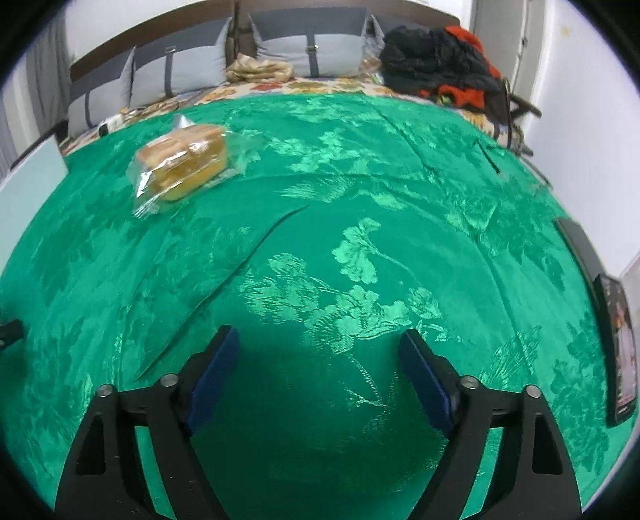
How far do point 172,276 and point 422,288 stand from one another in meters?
0.158

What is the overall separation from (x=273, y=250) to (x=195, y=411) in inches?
4.37

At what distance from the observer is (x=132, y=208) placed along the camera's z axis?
0.188 meters

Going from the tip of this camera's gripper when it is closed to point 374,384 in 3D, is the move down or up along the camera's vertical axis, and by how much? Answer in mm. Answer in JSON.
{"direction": "down", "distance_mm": 21}

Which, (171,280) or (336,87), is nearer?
(171,280)

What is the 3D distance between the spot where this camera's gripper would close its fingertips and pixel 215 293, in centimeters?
6.4

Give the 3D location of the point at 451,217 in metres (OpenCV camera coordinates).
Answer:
(0.113, -0.040, 0.182)

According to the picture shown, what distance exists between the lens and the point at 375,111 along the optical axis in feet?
1.159

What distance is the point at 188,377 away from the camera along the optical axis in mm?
70

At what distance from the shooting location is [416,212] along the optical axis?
183 mm

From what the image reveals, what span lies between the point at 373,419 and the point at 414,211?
0.504 ft

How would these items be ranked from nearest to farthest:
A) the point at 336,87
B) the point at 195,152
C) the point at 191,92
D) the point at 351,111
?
1. the point at 195,152
2. the point at 351,111
3. the point at 336,87
4. the point at 191,92

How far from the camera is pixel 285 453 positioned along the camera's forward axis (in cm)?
8.6

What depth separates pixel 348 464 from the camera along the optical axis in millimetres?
83

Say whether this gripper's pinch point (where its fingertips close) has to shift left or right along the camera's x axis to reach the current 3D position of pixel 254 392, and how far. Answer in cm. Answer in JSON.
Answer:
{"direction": "left", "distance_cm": 3.1}

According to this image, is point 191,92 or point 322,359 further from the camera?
point 191,92

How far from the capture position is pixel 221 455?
8.3 centimetres

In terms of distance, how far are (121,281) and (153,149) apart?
11.3 cm

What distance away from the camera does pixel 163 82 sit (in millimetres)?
766

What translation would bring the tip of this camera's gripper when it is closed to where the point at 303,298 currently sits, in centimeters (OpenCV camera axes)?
(-0.8, -1.8, 0.7)

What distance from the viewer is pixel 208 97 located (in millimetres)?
725

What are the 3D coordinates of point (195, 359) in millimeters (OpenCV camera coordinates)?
(-45, 35, 80)

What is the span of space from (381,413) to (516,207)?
0.847 feet

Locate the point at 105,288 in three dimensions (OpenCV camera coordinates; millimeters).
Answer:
(-156, 17, 132)

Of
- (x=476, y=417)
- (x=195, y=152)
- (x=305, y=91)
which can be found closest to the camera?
(x=476, y=417)

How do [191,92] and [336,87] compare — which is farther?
[191,92]

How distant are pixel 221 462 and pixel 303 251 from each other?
0.130m
